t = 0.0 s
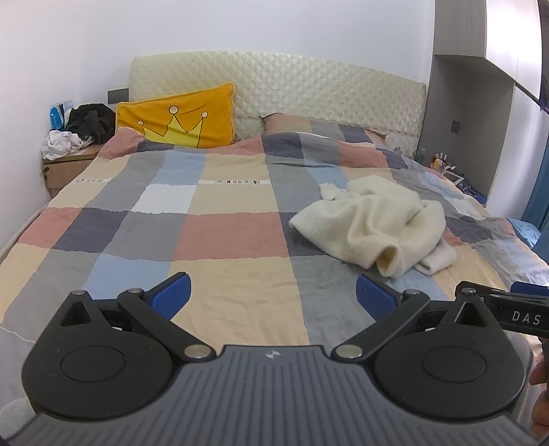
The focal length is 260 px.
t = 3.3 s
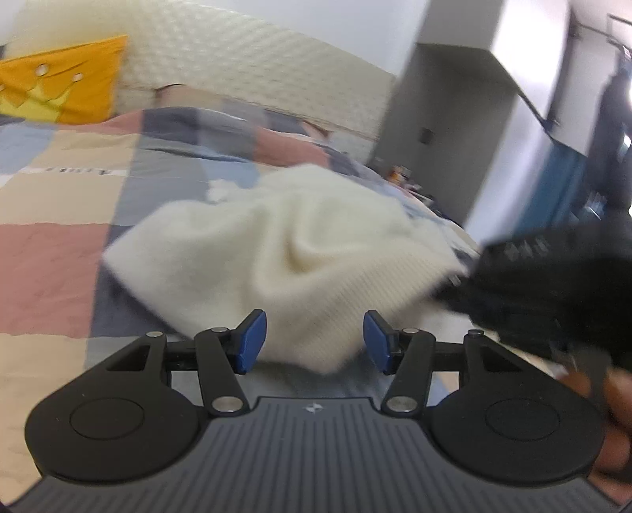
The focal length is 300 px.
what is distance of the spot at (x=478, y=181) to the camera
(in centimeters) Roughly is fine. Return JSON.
{"result_cm": 131}

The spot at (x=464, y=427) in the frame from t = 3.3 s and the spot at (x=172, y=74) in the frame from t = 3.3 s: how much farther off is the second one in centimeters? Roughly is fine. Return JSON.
{"result_cm": 77}

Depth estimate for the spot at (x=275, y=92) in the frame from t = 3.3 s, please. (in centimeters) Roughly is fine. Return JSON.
{"result_cm": 102}

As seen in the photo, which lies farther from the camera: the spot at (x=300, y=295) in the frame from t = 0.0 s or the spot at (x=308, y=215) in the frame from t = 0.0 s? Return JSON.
{"result": "spot at (x=308, y=215) in the frame from t = 0.0 s"}

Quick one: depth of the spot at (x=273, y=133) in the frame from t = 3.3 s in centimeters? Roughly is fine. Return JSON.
{"result_cm": 77}

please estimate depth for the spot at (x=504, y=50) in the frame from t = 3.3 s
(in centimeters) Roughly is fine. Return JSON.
{"result_cm": 88}

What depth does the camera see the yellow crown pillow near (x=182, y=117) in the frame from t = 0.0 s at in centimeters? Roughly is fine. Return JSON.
{"result_cm": 114}

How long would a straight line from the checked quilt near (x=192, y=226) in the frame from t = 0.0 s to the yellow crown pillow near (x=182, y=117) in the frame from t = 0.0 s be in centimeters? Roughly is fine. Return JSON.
{"result_cm": 83}

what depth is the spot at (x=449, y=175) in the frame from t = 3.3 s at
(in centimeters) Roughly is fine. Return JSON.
{"result_cm": 144}

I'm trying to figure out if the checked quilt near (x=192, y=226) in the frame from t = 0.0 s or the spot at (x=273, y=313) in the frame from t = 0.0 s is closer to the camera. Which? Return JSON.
{"result": "spot at (x=273, y=313) in the frame from t = 0.0 s"}

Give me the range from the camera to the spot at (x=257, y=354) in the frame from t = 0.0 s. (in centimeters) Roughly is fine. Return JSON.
{"result_cm": 6}

